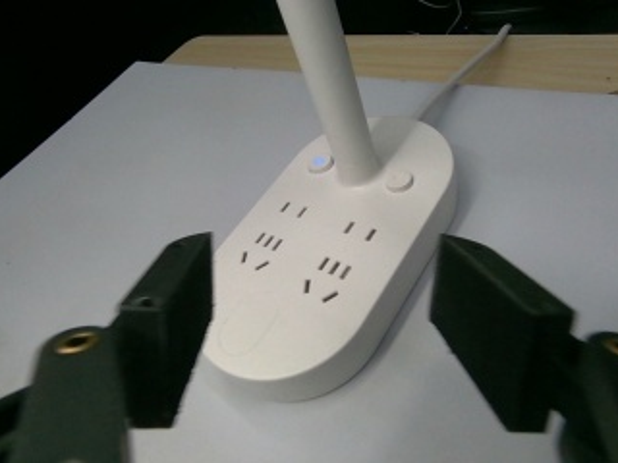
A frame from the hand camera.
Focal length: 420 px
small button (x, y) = 317,163
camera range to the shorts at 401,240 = not in this picture
